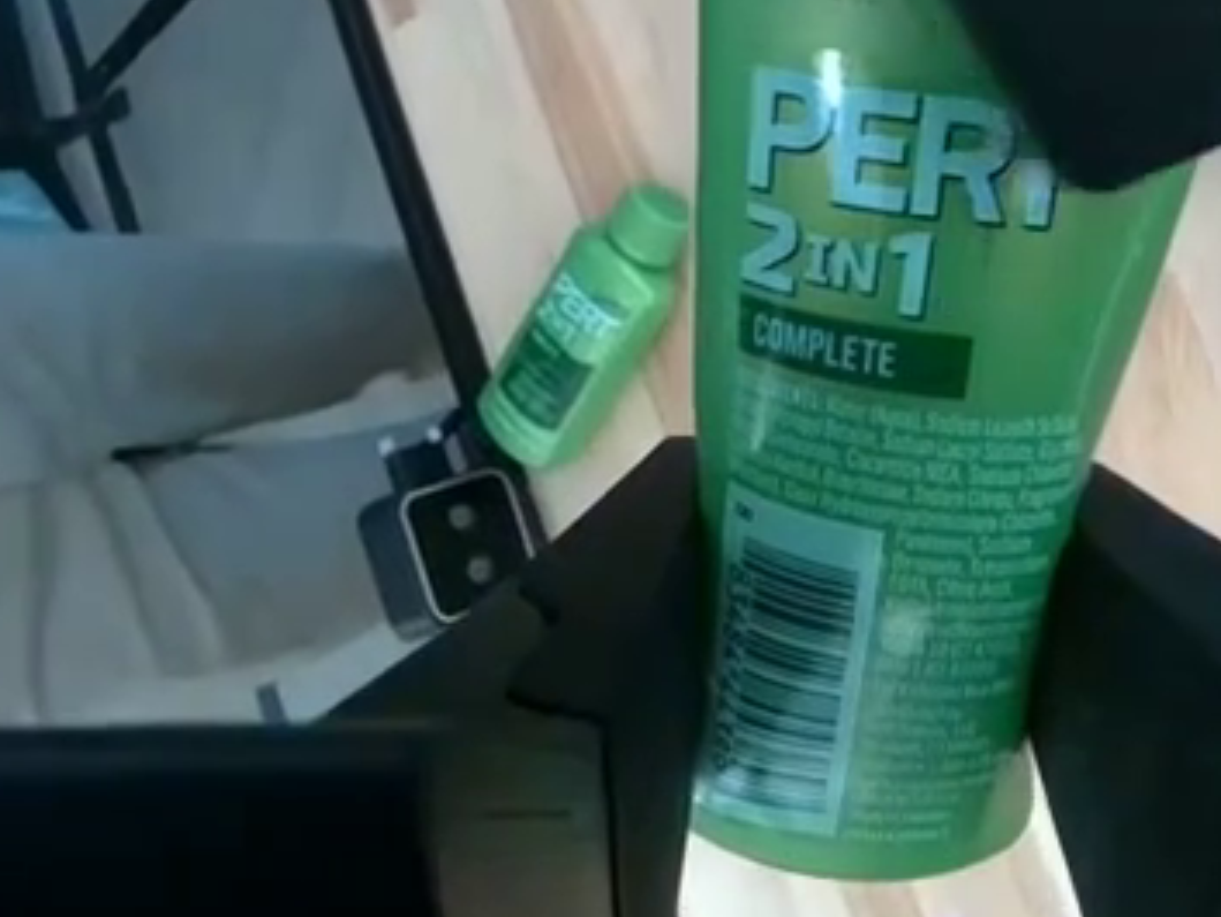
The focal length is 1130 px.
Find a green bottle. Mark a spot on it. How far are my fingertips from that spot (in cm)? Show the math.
Where the fingertips would meet: at (871, 498), depth ≈ 10.9 cm
Green bottle: at (600, 316), depth ≈ 33.6 cm
Ahead = object depth − fingertip depth = 33.6 − 10.9 = 22.7 cm
Right of the fingertips ≈ -5.8 cm
Down from the fingertips ≈ -1.5 cm
Distance = √(ahead² + right² + down²) = √(22.7² + (-5.8)² + (-1.5)²) = 23.5 cm
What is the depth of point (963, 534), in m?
0.079
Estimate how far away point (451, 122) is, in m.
0.398
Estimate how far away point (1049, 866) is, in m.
0.300
